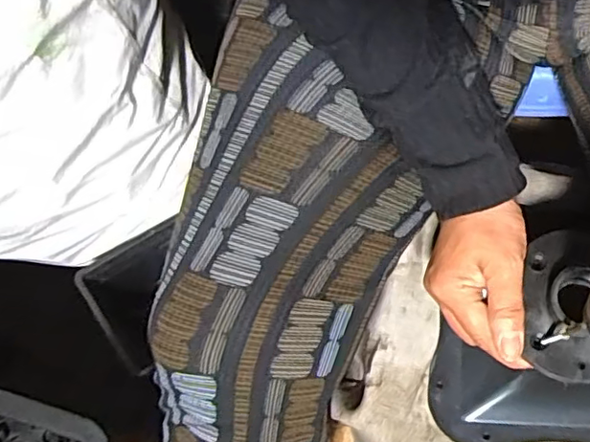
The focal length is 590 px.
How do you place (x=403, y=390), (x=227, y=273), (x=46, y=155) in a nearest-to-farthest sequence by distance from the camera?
(x=227, y=273), (x=403, y=390), (x=46, y=155)

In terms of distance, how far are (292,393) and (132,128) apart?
0.283 metres

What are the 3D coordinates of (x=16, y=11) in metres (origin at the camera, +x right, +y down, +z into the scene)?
(-0.177, -0.137, 0.445)

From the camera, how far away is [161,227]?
645mm

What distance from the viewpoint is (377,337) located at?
1.403 feet

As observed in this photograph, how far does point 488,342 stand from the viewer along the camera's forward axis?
13.66 inches

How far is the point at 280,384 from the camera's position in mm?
386

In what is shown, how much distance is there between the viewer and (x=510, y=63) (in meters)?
0.409

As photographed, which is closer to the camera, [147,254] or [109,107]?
[109,107]

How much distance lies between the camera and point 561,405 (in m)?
0.372

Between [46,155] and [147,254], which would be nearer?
[46,155]

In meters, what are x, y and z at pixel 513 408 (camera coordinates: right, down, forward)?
(0.151, 0.130, 0.381)

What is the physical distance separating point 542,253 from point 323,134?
15.9cm

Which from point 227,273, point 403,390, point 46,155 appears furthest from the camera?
point 46,155

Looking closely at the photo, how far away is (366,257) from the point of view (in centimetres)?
39.3

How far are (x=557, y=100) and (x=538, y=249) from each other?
0.679 ft

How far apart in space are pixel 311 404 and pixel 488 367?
0.127 m

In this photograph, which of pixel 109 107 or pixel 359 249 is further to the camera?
pixel 109 107

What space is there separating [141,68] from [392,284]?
0.284m

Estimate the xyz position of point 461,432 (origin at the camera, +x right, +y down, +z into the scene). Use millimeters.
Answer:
(117, 151, 396)

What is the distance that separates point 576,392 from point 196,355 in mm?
251

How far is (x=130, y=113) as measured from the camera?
1.781 ft

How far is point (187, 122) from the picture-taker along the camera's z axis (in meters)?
0.609
